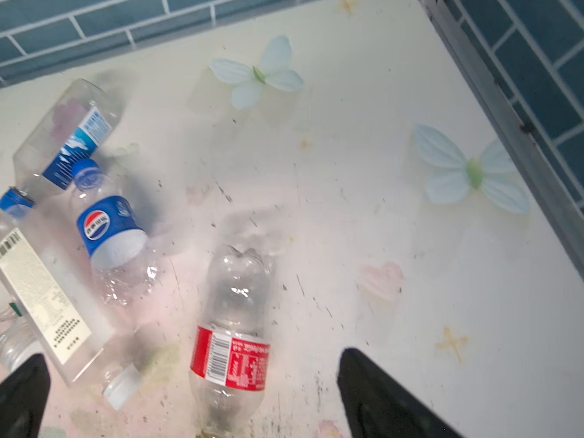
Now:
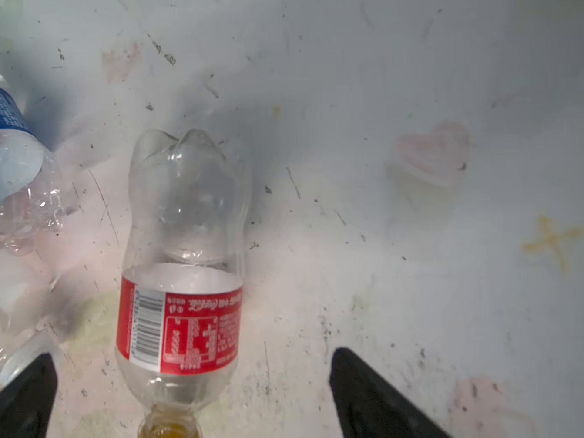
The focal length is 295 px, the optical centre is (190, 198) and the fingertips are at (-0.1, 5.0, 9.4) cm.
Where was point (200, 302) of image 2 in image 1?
[250, 346]
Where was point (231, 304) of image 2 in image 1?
[265, 353]
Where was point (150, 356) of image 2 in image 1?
[220, 375]
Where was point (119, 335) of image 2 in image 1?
[196, 363]
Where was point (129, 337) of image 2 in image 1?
[205, 364]
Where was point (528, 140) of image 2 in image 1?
[436, 280]
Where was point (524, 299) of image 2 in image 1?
[439, 379]
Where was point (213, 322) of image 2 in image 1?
[255, 360]
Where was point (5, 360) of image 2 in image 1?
[111, 379]
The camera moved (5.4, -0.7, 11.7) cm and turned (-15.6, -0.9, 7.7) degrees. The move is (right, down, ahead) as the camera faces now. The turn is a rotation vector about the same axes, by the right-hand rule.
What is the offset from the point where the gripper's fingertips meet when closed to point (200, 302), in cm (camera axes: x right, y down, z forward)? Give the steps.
Same point in image 1: (250, 346)
Lens distortion: small
Corrected for the turn = (250, 346) rotated by (15.6, 0.9, -7.7) degrees = (262, 248)
Parallax in x = 262 - 200 = 62 px
Pixels from centre = 262 - 190 = 72 px
Depth = (focal length * move right - pixels from centre * move ahead) / parallax = (295 * 5.4 - 72 * 11.7) / 62 = (1593 - 842.4) / 62 = 750.6 / 62 = 12.1 cm
Right of the camera ≈ 0.4 cm
Down from the camera ≈ 4.0 cm
Offset = (right, down, depth) - fingertips = (0.4, 4.0, 12.1) - (-0.1, 5.0, 9.4) = (0.5, -1.0, 2.7) cm
If I closed now, would that point be between the fingertips? no
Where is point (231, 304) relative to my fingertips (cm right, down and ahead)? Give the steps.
Same point in image 1: (265, 353)
Lens distortion: small, but non-square pixels can throw off triangulation
Estimated depth ≈ 13.3 cm
Right of the camera ≈ 1.9 cm
Down from the camera ≈ 4.5 cm
Offset = (right, down, depth) - fingertips = (1.9, 4.5, 13.3) - (-0.1, 5.0, 9.4) = (2.0, -0.5, 3.9) cm
If I closed now, would that point be between the fingertips? no
